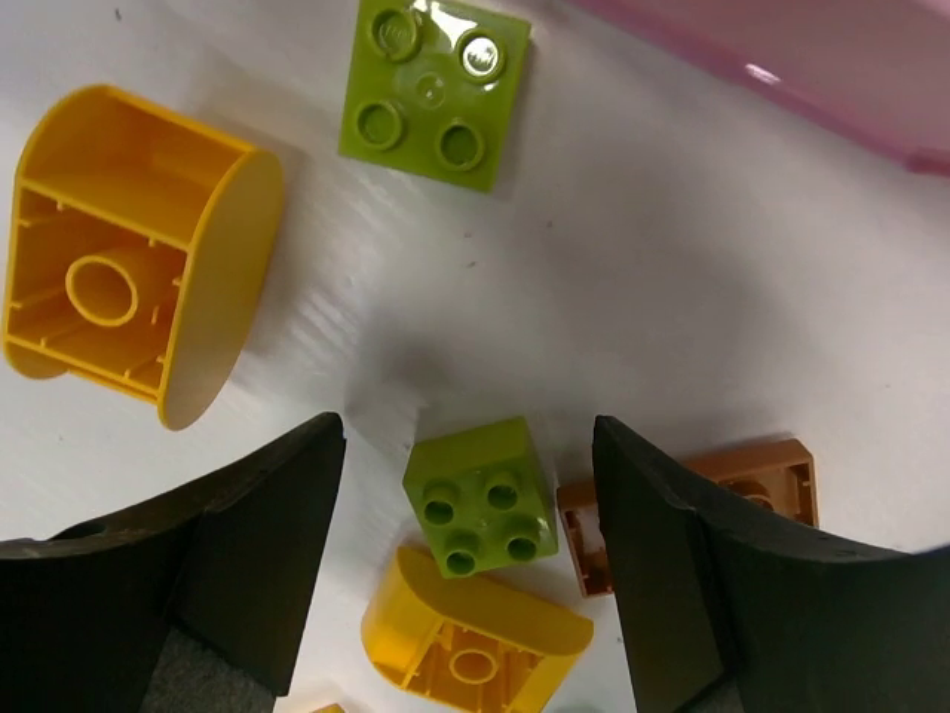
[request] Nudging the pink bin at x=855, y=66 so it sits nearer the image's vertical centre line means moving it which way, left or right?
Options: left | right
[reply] left
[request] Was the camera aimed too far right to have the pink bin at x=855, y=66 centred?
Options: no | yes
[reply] no
